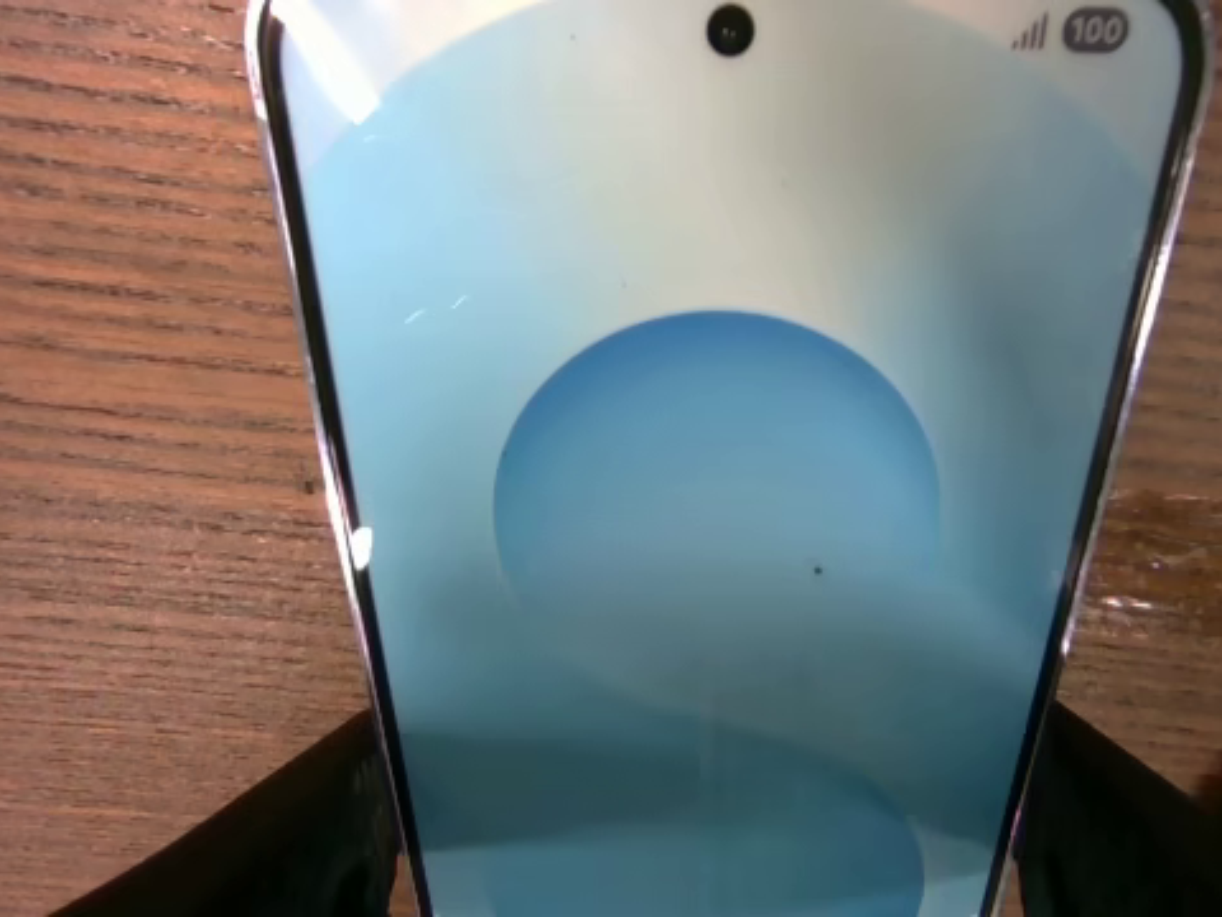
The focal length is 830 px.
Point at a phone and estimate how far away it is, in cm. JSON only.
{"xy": [731, 250], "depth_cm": 6.5}
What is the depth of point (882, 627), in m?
0.077
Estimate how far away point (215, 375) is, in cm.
7.9
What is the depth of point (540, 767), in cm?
8.3
